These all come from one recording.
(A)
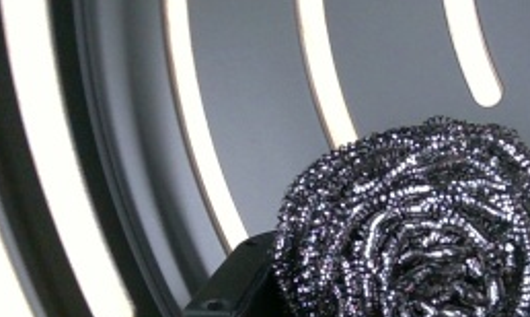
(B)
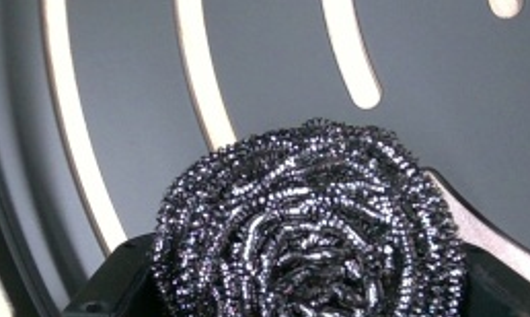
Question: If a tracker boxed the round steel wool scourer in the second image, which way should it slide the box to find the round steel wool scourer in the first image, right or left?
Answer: right

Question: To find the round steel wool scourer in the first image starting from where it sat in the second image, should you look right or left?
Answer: right

